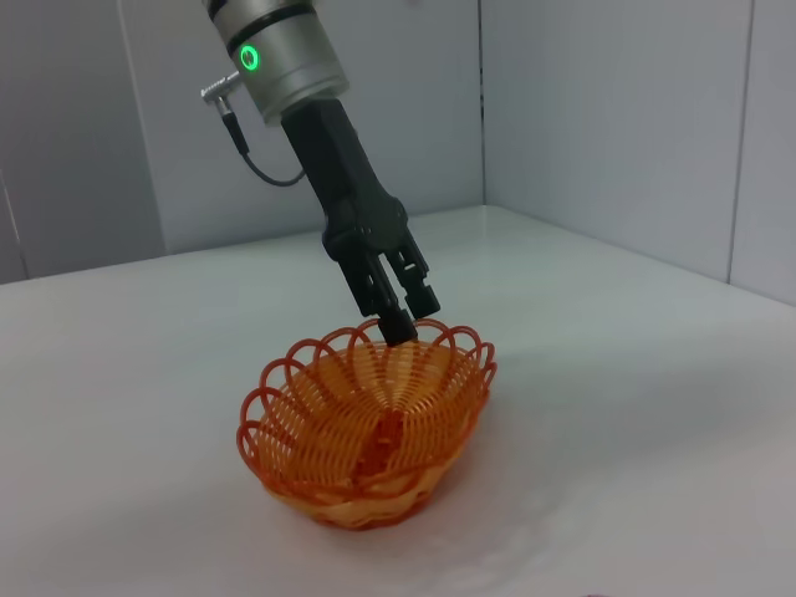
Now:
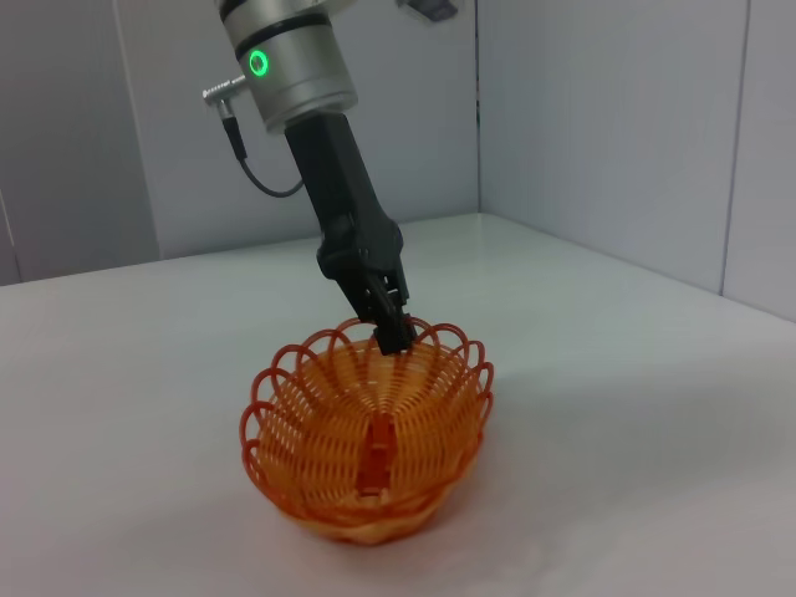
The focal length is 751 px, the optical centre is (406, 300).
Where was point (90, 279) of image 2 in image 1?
[97, 274]
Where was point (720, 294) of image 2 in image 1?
[727, 282]
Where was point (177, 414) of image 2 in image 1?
[187, 406]
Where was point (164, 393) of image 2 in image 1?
[174, 385]
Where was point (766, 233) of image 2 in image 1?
[773, 220]
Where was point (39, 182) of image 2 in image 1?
[44, 179]
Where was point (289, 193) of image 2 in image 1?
[291, 182]
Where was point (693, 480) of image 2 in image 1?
[703, 465]
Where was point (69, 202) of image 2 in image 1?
[74, 198]
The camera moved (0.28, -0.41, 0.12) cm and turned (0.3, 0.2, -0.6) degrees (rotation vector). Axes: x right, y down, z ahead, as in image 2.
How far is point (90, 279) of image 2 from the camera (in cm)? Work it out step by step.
Same point in image 1: (97, 274)
Lens distortion: small
Corrected for the turn = (97, 274) rotated by (-0.3, -0.2, 0.6) degrees = (94, 275)
Disparity in x = 94 - 90 = 4 px, too small to triangulate
Estimated depth ≈ 75.6 cm
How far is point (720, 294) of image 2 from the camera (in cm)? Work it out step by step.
Same point in image 1: (727, 282)
Lens distortion: small
Corrected for the turn = (727, 282) rotated by (-0.3, -0.2, 0.6) degrees = (724, 289)
Disparity in y = 289 - 294 = -5 px, too small to triangulate
Estimated depth ≈ 61.9 cm
